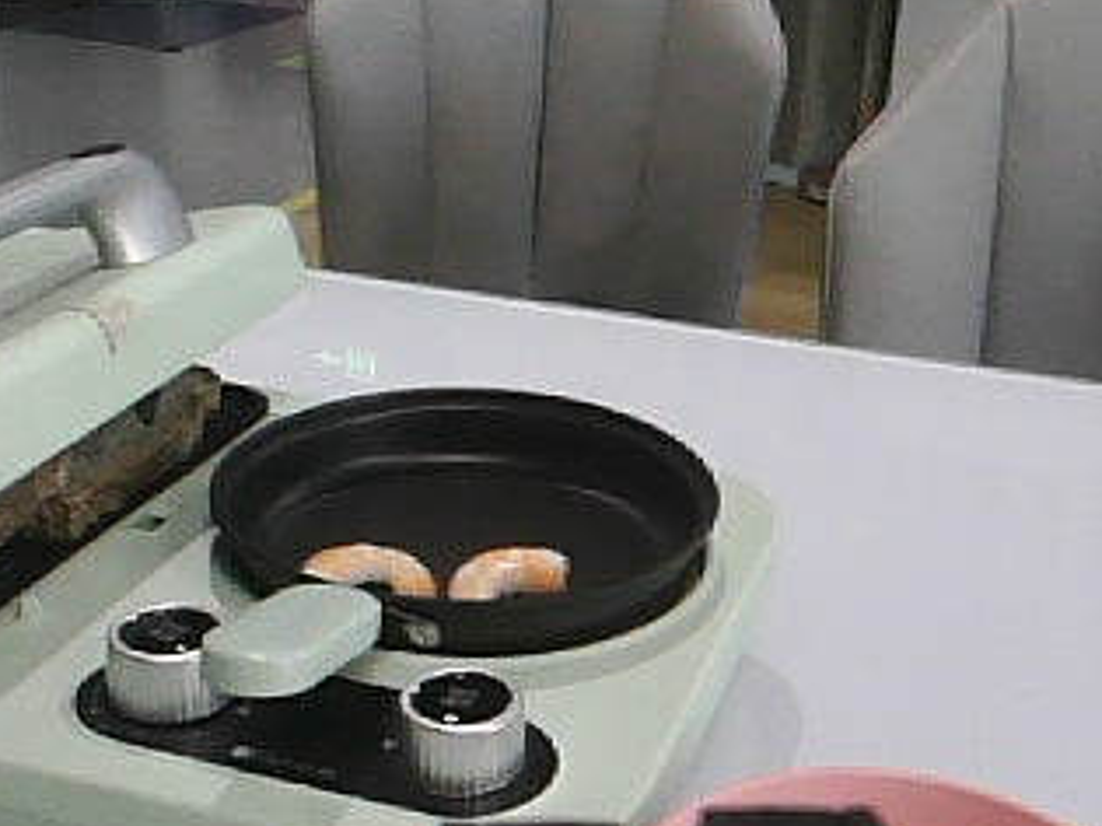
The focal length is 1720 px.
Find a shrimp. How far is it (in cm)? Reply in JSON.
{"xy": [516, 568], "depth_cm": 53.7}
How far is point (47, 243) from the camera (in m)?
0.628
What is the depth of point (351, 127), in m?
1.739
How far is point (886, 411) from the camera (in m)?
0.852
